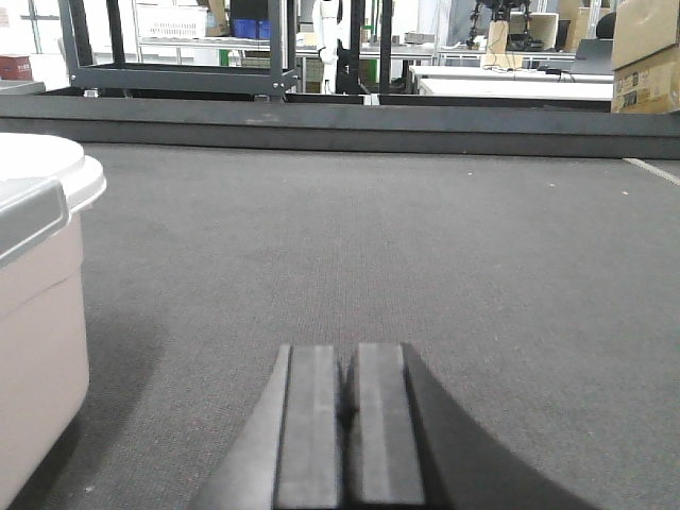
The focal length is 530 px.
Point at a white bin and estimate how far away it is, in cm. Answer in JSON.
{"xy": [44, 350], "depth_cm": 25.7}
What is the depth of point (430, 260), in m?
0.54
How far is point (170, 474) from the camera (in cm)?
27.8
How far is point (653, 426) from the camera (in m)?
0.32
